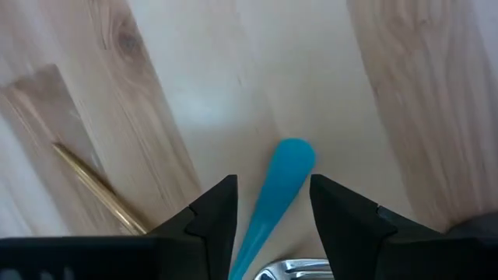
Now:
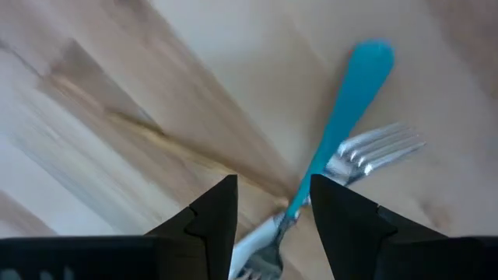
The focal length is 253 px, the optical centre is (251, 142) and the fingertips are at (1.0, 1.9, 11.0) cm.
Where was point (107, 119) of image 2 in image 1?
[51, 148]
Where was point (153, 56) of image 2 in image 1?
[132, 109]
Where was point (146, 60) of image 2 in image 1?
[123, 110]
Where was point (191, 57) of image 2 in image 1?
[170, 122]
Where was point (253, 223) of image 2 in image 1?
out of view
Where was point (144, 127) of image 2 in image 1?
[84, 167]
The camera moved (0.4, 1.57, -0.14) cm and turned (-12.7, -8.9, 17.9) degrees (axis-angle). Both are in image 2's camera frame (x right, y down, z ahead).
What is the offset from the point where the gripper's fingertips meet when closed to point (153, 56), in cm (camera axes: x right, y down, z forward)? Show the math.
Same point in image 1: (132, 109)
Lens distortion: small
With the camera's turn undone = (132, 109) rotated by (12.7, 8.9, -17.9) degrees = (160, 86)
Shift in y = 86 - 56 = 30 px
Pixels from centre = 86 - 142 = -56 px
Depth = (focal length * move down - pixels from centre * move ahead) / shift = (253 * 1.57 - (-56) * (-0.14)) / 30 = (397.21 - 7.84) / 30 = 389.37 / 30 = 13.0 cm
Right of the camera = (x - centre x) * depth / focal length = (153 - 251) * 13.0 / 253 = -5.0 cm
Down from the camera = (y - centre y) * depth / focal length = (56 - 142) * 13.0 / 253 = -4.4 cm
Offset = (right, down, depth) - fingertips = (-5.0, -4.4, 13.0) - (1.0, 1.9, 11.0) = (-6.0, -6.3, 2.0) cm
If I closed now, would that point be between the fingertips? no
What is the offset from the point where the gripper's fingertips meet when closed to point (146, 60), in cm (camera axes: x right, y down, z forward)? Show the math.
Same point in image 1: (123, 110)
Lens distortion: small
With the camera's turn undone = (123, 110) rotated by (12.7, 8.9, -17.9) degrees = (153, 90)
Shift in y = 90 - 60 = 30 px
Pixels from centre = 90 - 142 = -52 px
Depth = (focal length * move down - pixels from centre * move ahead) / shift = (253 * 1.57 - (-52) * (-0.14)) / 30 = (397.21 - 7.28) / 30 = 389.93 / 30 = 13.0 cm
Right of the camera = (x - centre x) * depth / focal length = (146 - 251) * 13.0 / 253 = -5.4 cm
Down from the camera = (y - centre y) * depth / focal length = (60 - 142) * 13.0 / 253 = -4.2 cm
Offset = (right, down, depth) - fingertips = (-5.4, -4.2, 13.0) - (1.0, 1.9, 11.0) = (-6.4, -6.1, 2.0) cm
If I closed now, would that point be between the fingertips? no
